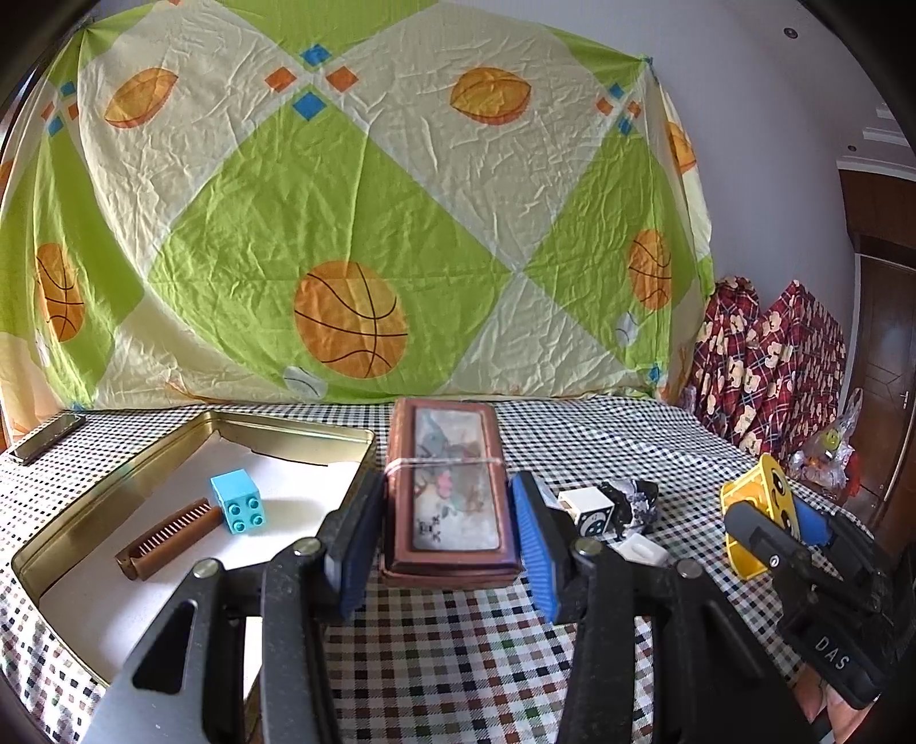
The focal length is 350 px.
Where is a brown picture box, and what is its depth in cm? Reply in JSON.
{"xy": [450, 535], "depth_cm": 9.9}
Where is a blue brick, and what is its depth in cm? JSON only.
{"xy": [236, 494], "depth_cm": 21.5}
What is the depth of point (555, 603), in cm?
6.5
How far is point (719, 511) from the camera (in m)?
0.276
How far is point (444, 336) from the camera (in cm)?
49.2
